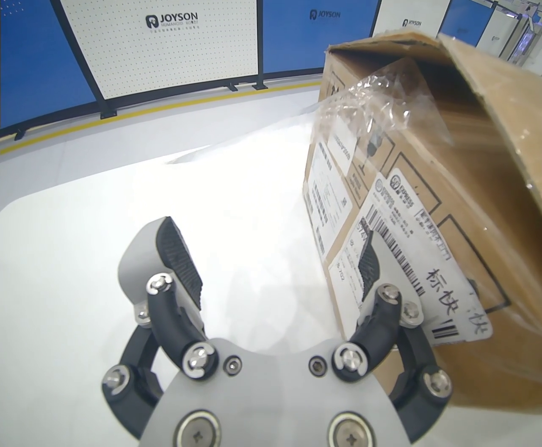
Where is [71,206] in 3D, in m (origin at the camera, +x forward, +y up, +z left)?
(0.260, 0.023, 0.279)

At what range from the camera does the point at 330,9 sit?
6.419ft

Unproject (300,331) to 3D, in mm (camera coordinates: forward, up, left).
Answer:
(185, -99, -22)

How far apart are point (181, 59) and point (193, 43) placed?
0.554 feet

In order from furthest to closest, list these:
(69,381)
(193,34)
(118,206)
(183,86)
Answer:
(183,86) > (193,34) > (118,206) > (69,381)

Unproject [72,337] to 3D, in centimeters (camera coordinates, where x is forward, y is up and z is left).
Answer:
(17.1, -10.4, 18.8)

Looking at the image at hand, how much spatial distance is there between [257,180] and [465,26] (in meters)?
5.07

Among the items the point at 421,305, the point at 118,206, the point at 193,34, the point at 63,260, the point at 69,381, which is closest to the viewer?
the point at 421,305

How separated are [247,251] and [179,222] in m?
0.10

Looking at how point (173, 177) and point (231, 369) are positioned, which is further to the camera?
point (173, 177)

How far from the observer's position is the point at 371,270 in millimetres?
102

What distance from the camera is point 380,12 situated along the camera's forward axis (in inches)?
85.67

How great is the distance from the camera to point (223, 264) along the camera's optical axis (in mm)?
222

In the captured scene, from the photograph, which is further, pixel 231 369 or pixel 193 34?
pixel 193 34

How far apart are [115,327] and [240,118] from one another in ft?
6.27

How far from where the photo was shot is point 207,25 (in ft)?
5.39

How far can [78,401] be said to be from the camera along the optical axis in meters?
0.14

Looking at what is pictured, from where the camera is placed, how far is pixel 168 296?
0.08 m

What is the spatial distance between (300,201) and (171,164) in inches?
8.43

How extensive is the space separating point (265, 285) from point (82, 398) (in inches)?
7.00

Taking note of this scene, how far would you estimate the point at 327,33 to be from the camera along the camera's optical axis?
83.89 inches

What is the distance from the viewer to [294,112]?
1.88 metres
